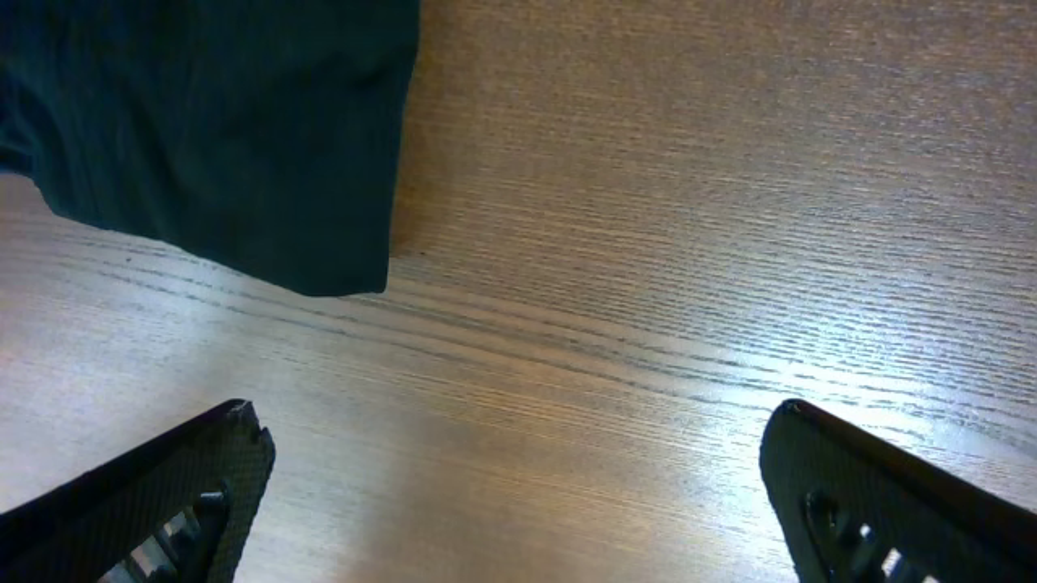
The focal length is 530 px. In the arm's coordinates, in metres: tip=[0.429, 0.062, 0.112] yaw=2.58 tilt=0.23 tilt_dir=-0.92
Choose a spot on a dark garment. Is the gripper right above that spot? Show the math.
Dark garment: at (203, 112)
Spot straight below the gripper: (581, 272)
Gap right in the picture ≈ -0.139 m
Gap up in the picture ≈ 0.061 m
Picture right, in the arm's axes = (cos(yaw), sin(yaw)) = (cos(2.58), sin(2.58)) = (-0.846, 0.533)
Picture up, in the arm's axes = (-sin(yaw), cos(yaw)) = (-0.533, -0.846)
Move = gap right * picture right + gap up * picture up = -0.139 * (-0.846, 0.533) + 0.061 * (-0.533, -0.846) = (0.085, -0.126) m
Goal = tip + move = (0.429, 0.062) + (0.085, -0.126) = (0.514, -0.064) m
Distance to move = sqrt(0.085^2 + (-0.126)^2) = 0.152 m
Lined up (within 0.02 m)? 0.152 >= 0.02, so no
